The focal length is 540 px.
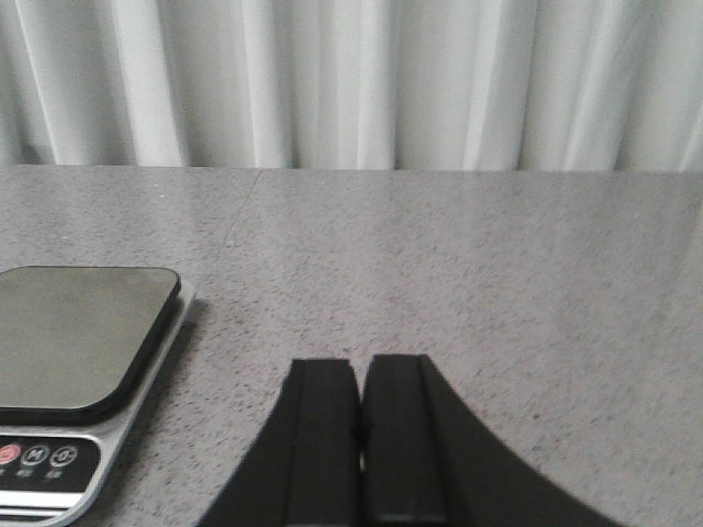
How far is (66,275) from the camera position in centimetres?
39.4

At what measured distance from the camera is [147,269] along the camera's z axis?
402 millimetres

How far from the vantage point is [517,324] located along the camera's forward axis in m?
0.405

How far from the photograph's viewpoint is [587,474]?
29.1 centimetres

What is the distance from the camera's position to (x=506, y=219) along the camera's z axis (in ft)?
1.848

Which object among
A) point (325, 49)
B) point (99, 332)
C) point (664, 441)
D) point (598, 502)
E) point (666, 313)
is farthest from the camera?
point (325, 49)

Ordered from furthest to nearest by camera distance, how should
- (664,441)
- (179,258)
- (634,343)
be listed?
(179,258)
(634,343)
(664,441)

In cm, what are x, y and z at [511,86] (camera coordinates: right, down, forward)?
(19.5, -19.7, 64.9)

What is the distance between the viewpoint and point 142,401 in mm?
312

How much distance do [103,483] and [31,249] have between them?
11.86 inches

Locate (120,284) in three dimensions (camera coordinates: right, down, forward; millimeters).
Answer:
(-161, 24, 385)

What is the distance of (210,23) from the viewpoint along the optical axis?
640 millimetres

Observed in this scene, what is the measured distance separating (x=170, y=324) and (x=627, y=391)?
301 millimetres

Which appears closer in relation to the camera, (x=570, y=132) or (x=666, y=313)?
(x=666, y=313)

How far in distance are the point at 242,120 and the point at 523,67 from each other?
0.348m

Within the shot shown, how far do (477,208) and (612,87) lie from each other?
0.765ft

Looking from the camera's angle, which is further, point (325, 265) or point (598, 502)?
point (325, 265)

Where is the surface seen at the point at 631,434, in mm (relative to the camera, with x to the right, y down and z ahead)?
(163, 106, 315)

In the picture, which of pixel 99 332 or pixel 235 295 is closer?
pixel 99 332

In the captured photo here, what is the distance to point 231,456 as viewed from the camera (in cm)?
30.0

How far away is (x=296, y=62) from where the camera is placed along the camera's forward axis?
66.0 centimetres

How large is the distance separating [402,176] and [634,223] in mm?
260

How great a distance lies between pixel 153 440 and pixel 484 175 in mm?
503
